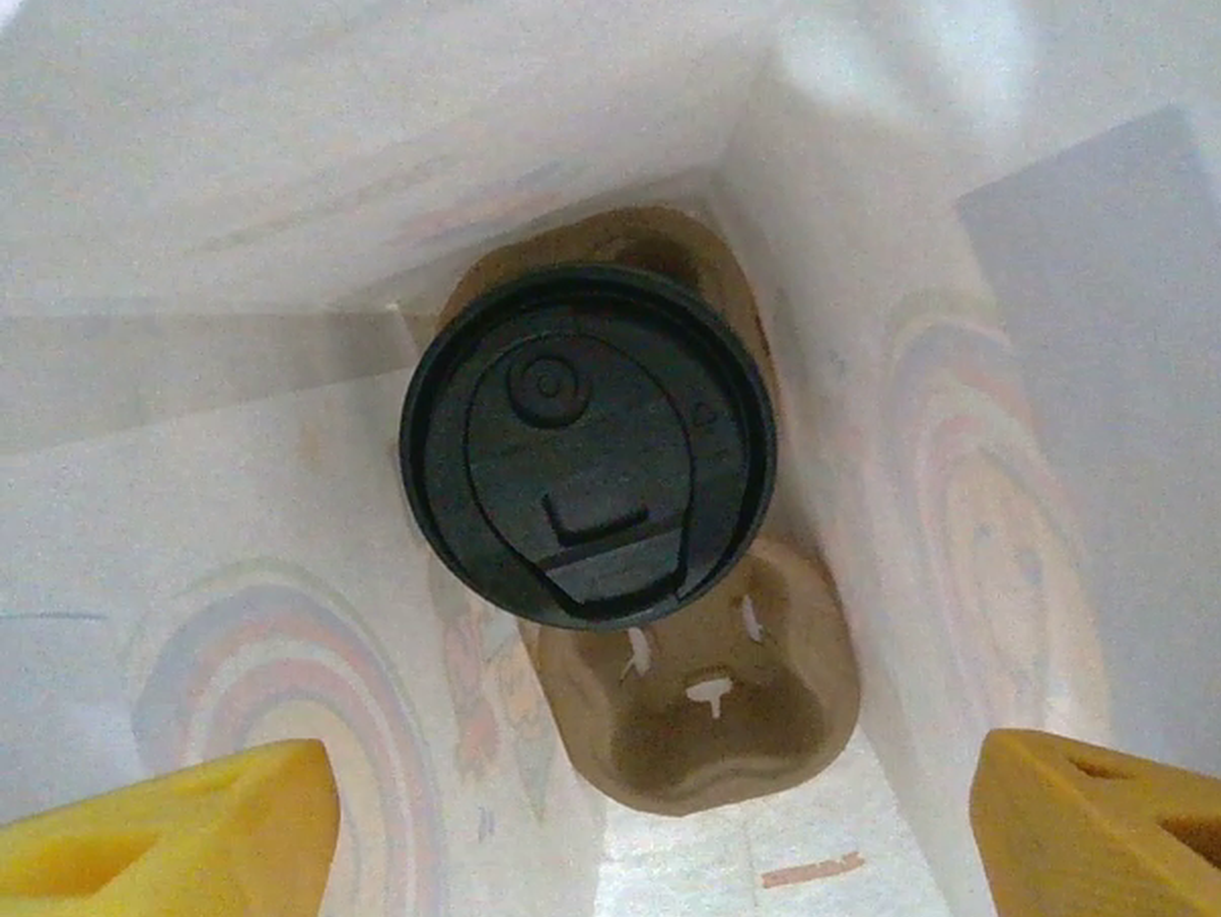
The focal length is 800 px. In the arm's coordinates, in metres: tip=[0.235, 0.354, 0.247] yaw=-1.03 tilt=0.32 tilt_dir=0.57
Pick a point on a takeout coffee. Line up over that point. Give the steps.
Takeout coffee: pixel (591, 447)
Where the gripper would land: (653, 581)
Error right in the picture ≈ -0.013 m
Error up in the picture ≈ 0.031 m
Picture right, in the arm's axes = (cos(yaw), sin(yaw)) = (cos(-1.03), sin(-1.03)) = (0.515, -0.857)
Picture up, in the arm's axes = (-sin(yaw), cos(yaw)) = (0.857, 0.515)
Move = error right × picture right + error up × picture up = -0.013 × (0.515, -0.857) + 0.031 × (0.857, 0.515) = (0.020, 0.027) m
Goal = tip + move = (0.235, 0.354) + (0.020, 0.027) = (0.255, 0.381) m
Distance to move = √(0.020² + 0.027²) = 0.034 m
Lined up before moving (within 0.02 m)? 0.034 ≥ 0.02, so no
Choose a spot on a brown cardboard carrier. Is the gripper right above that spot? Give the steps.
Brown cardboard carrier: pixel (710, 702)
Where the gripper would land: (653, 581)
Error right in the picture ≈ 0.022 m
Error up in the picture ≈ -0.087 m
Picture right, in the arm's axes = (cos(yaw), sin(yaw)) = (cos(-1.03), sin(-1.03)) = (0.515, -0.857)
Picture up, in the arm's axes = (-sin(yaw), cos(yaw)) = (0.857, 0.515)
Move = error right × picture right + error up × picture up = 0.022 × (0.515, -0.857) + (-0.087) × (0.857, 0.515) = (-0.063, -0.064) m
Goal = tip + move = (0.235, 0.354) + (-0.063, -0.064) = (0.172, 0.290) m
Distance to move = √((-0.063)² + (-0.064)²) = 0.090 m
Lined up (within 0.02 m)? 0.090 ≥ 0.02, so no
